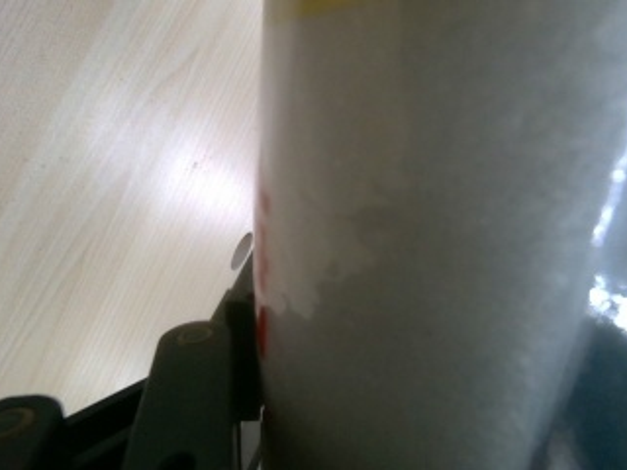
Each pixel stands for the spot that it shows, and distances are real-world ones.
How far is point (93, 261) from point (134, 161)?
0.063 m

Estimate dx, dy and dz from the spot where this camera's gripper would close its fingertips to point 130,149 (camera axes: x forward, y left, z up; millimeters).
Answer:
(131, 117, 56)

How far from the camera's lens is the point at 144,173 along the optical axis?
0.861 feet

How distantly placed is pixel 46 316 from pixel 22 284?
0.031m

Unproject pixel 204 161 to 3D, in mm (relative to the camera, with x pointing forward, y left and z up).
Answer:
(327, 81, 56)

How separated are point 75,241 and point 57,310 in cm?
4.1

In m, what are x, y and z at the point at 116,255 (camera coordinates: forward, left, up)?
(0.272, 0.122, -0.013)

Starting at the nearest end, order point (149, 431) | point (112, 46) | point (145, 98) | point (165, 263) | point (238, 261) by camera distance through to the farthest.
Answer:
1. point (149, 431)
2. point (112, 46)
3. point (145, 98)
4. point (165, 263)
5. point (238, 261)

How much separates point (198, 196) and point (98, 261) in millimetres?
102

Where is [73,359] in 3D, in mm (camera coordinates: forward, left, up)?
(275, 150, -78)

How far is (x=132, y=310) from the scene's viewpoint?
0.319m

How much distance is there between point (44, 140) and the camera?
18.7 centimetres

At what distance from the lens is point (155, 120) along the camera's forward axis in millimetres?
252

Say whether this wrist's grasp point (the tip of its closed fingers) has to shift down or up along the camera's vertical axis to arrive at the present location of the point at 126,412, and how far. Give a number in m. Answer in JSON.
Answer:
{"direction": "down", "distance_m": 0.020}

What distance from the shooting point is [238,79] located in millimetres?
322

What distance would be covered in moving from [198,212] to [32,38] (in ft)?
0.648

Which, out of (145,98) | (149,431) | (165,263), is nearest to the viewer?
(149,431)

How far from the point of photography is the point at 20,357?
0.230 m

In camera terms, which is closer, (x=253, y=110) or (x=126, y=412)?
(x=126, y=412)

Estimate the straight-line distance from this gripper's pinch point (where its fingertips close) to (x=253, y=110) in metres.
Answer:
0.292

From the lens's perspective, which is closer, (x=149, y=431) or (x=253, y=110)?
(x=149, y=431)

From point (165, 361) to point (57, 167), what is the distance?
0.167 m

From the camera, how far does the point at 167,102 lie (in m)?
0.255

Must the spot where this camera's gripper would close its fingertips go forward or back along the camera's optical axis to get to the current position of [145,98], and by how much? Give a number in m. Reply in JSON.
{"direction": "forward", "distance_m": 0.125}

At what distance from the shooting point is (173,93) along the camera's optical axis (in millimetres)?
257

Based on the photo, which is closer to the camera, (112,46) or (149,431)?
(149,431)

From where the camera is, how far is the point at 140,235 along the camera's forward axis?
28.8cm
